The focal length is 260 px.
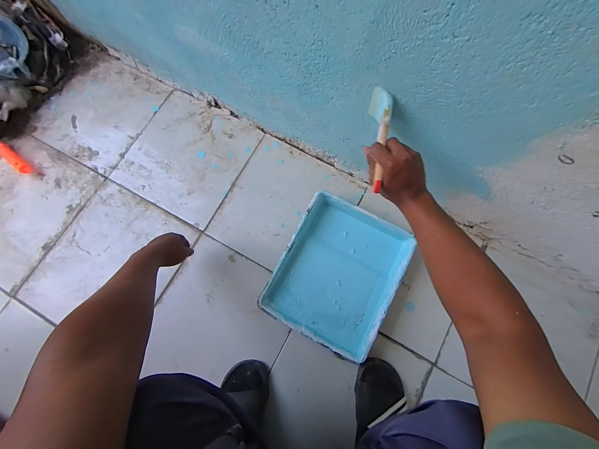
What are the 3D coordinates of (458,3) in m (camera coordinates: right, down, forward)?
(0.184, -0.256, 0.299)

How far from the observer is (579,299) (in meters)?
0.688

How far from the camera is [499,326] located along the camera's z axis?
311 mm

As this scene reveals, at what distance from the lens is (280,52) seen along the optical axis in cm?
50.7

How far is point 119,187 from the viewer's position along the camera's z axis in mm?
772

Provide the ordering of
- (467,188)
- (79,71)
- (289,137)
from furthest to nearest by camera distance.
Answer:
(79,71), (289,137), (467,188)

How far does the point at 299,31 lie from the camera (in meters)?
0.443

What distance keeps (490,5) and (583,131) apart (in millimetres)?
223

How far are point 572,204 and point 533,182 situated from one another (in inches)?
3.22

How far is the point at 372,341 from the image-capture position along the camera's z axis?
601mm

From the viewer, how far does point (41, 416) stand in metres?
0.228

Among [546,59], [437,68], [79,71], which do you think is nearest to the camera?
[546,59]

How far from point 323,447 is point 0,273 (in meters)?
0.953

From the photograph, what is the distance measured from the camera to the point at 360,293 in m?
0.660

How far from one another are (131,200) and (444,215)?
81.3 cm

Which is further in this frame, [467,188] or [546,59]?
[467,188]

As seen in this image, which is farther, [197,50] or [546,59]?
[197,50]

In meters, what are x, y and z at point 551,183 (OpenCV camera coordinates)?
(0.447, -0.073, 0.459)

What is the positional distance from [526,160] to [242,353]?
733 millimetres

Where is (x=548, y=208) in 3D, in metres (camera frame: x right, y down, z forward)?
(0.496, -0.031, 0.514)

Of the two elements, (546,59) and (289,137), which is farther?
(289,137)

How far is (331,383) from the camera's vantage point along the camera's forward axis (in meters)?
0.653

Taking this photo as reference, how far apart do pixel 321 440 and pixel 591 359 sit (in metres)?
0.712
